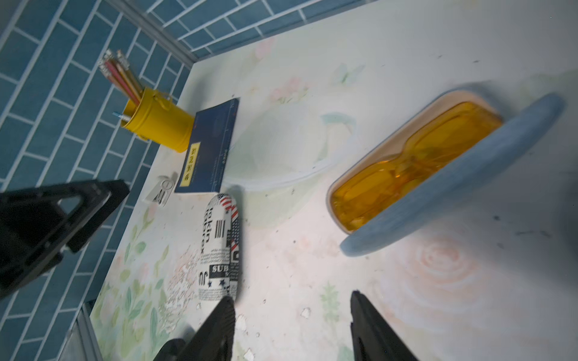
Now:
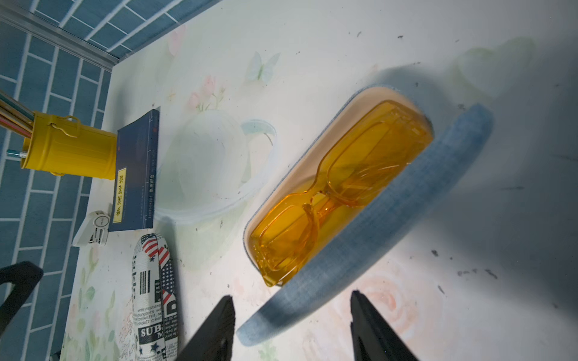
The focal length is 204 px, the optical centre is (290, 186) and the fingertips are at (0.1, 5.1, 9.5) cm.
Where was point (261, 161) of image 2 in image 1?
[339, 144]
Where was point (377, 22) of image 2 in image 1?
[457, 49]
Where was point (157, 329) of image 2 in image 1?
[225, 269]
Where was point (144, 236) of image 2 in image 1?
[219, 194]
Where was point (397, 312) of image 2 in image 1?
[459, 263]
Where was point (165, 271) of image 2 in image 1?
[234, 225]
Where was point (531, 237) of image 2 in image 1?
out of view
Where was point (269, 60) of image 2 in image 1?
[354, 70]
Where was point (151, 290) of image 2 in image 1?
[224, 236]
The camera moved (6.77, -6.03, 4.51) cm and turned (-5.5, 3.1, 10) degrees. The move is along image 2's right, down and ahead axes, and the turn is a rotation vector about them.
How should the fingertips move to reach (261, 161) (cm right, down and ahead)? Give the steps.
Same point in image 1: (339, 144)
Lens distortion: small
Corrected for the turn = (339, 144) rotated by (5.5, -3.1, -10) degrees = (319, 117)
Shift in x = 319 − 261 = 58 px
Pixels from centre = 319 − 290 = 29 px
Depth = (focal length × move right − pixels from centre × move ahead) ÷ shift = (204 × 6.77 − 29 × 4.51) ÷ 58 = (1381.08 − 130.79) ÷ 58 = 1250.29 ÷ 58 = 21.6 cm
Right of the camera ≈ -3.1 cm
Down from the camera ≈ -2.4 cm
From the fingertips = (right, down, depth) − fingertips = (-3.1, -2.4, 21.6) − (0.1, 5.1, 9.5) = (-3.2, -7.5, 12.1) cm
Between the fingers? no
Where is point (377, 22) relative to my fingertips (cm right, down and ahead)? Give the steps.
Same point in image 1: (457, 49)
Lens distortion: small
Corrected for the turn = (457, 49) rotated by (5.5, -3.1, -10) degrees = (423, -3)
Shift in x = 423 − 377 = 46 px
Pixels from centre = 423 − 290 = 133 px
Depth = (focal length × move right − pixels from centre × move ahead) ÷ shift = (204 × 6.77 − 133 × 4.51) ÷ 46 = (1381.08 − 599.83) ÷ 46 = 781.25 ÷ 46 = 17.0 cm
Right of the camera ≈ 7.3 cm
Down from the camera ≈ -12.8 cm
From the fingertips = (right, down, depth) − fingertips = (7.3, -12.8, 17.0) − (0.1, 5.1, 9.5) = (7.2, -17.9, 7.5) cm
Between the fingers? no
